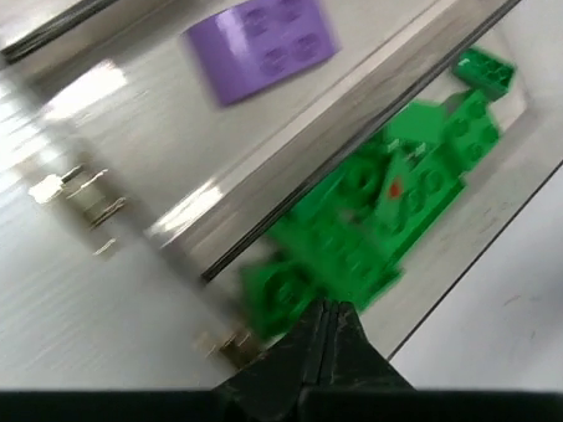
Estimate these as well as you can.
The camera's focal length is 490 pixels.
**Question:** If a pointer moved straight across the picture from left to right, would it pass the green lego at (485, 72) before the purple lego at (255, 44)?
**Answer:** No.

**Question:** Would moving the purple lego at (255, 44) leftward in the camera view bring it horizontally closer to the green lego at (485, 72)?
**Answer:** No.

